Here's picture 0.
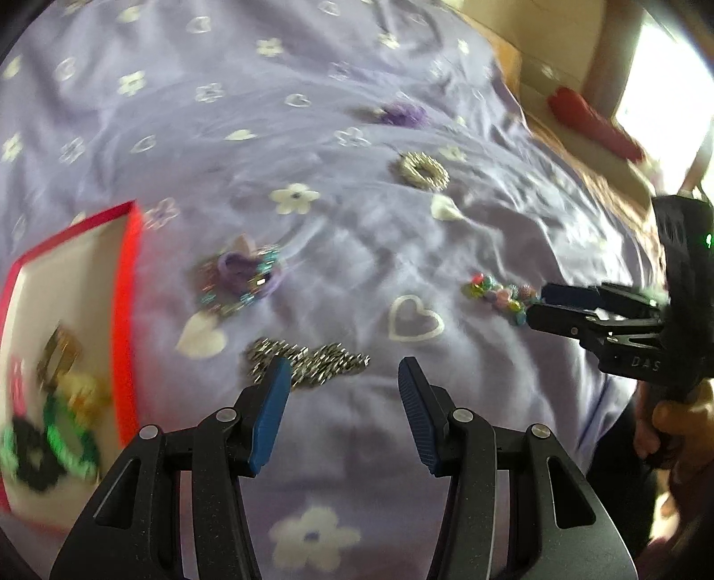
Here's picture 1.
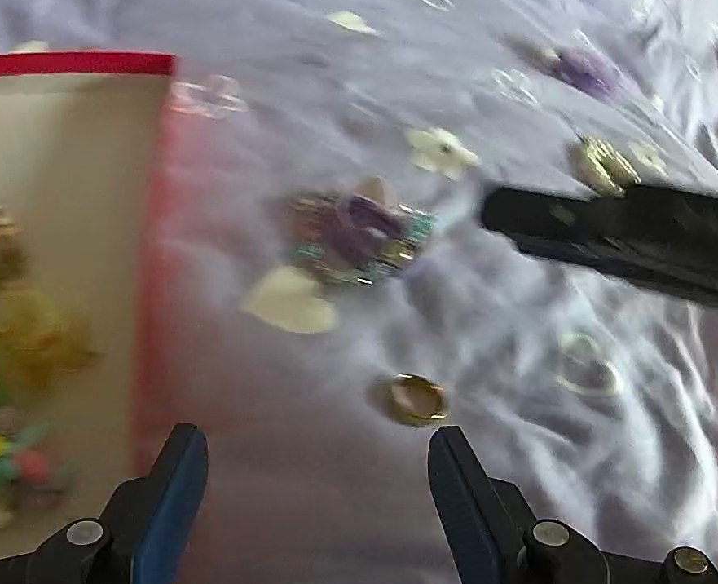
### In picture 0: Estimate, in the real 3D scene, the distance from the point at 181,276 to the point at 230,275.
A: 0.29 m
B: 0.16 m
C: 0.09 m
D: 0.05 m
D

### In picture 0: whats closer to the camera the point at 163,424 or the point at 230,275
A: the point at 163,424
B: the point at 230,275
A

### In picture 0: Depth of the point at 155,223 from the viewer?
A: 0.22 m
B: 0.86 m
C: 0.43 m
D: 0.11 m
A

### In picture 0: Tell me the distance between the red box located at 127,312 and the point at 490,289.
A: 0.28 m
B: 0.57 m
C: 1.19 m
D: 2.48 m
A

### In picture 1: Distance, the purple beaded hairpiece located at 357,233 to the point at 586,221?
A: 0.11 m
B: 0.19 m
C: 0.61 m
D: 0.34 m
A

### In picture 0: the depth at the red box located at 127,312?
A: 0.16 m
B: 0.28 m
A

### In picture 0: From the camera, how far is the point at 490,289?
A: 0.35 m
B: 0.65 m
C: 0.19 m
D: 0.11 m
C

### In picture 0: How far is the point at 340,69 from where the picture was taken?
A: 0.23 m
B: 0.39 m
B

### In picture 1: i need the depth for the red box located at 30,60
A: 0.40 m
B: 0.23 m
B

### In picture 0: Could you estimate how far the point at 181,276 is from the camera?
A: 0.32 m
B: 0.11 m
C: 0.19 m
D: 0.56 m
C

